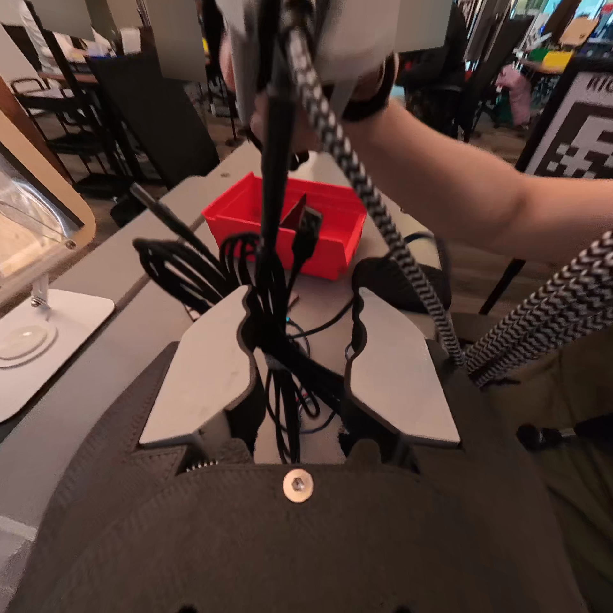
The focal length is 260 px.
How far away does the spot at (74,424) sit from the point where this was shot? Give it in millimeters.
330 mm.
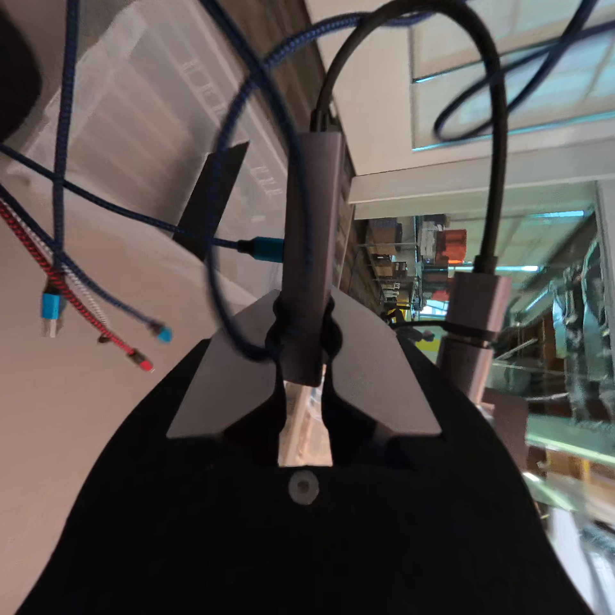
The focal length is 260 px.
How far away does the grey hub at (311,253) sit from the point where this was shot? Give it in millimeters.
106 mm.
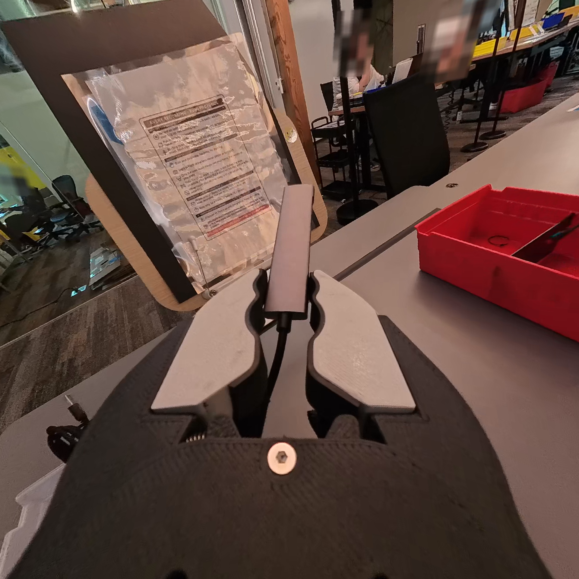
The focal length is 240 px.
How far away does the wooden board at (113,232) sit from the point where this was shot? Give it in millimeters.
339 mm.
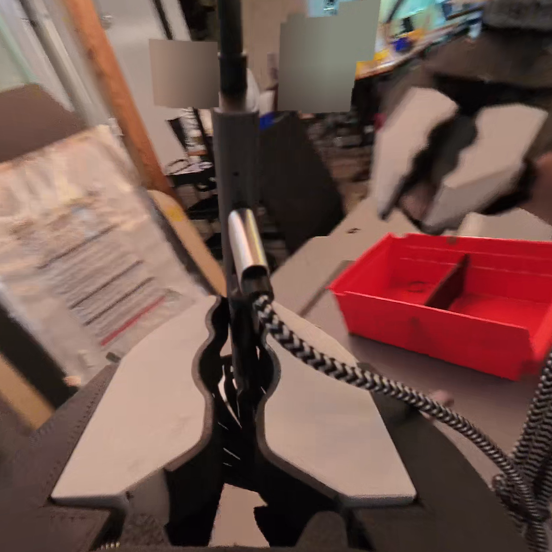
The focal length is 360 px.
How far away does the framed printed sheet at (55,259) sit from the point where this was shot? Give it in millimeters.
420 mm.
